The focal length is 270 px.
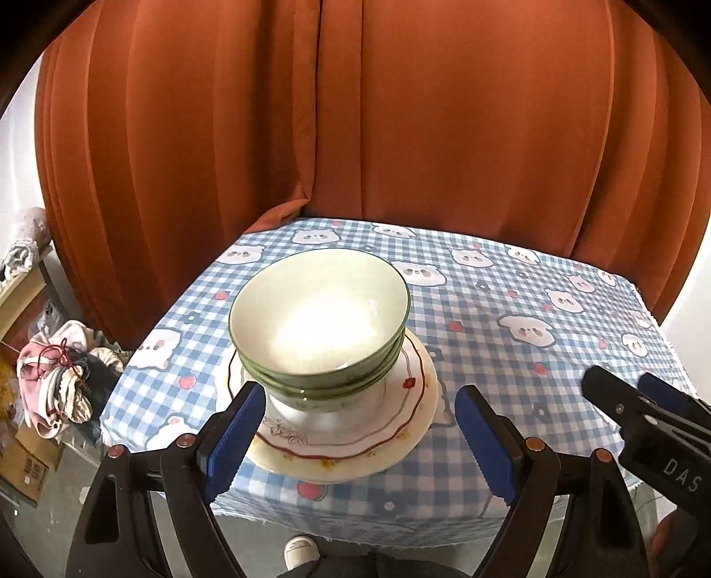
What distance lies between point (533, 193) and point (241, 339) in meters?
0.69

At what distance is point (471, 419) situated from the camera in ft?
0.31

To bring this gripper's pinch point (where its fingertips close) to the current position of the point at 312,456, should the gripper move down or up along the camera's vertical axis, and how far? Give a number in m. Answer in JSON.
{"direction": "down", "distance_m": 0.068}

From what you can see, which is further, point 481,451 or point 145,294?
point 145,294

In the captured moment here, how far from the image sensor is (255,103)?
0.45 meters

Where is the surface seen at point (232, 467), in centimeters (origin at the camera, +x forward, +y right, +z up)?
(7.5, -4.3, -5.3)

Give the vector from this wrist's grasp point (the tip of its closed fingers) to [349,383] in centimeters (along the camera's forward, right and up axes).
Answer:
(2.6, -0.5, -0.8)

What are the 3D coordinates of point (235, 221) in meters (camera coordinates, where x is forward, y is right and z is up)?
(0.596, -0.301, 0.219)

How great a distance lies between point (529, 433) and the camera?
0.24 meters

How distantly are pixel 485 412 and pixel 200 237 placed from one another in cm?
73.6

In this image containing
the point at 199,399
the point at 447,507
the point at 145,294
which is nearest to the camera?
the point at 447,507

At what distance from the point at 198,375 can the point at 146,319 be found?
0.80 metres

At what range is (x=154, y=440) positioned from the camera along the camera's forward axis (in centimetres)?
20.0

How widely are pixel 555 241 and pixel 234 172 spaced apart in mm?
830

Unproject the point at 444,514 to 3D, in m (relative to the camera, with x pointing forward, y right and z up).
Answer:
(0.182, 0.075, -0.178)

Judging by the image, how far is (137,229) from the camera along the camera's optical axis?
56.2 centimetres

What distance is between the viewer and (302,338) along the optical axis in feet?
0.71

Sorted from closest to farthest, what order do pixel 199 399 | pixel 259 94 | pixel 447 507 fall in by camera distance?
pixel 447 507, pixel 199 399, pixel 259 94

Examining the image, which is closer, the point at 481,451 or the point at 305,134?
the point at 481,451

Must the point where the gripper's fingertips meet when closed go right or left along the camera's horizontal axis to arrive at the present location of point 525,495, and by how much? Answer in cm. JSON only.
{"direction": "right", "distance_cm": 4.4}

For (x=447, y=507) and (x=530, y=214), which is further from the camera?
(x=530, y=214)

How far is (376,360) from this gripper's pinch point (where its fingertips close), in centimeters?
2.9

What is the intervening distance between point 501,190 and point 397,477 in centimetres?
62.2

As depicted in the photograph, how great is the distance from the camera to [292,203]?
0.56 metres

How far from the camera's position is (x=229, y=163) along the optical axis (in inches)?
19.74

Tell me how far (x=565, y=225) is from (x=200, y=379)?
32.98 inches

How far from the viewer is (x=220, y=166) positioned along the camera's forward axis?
0.50m
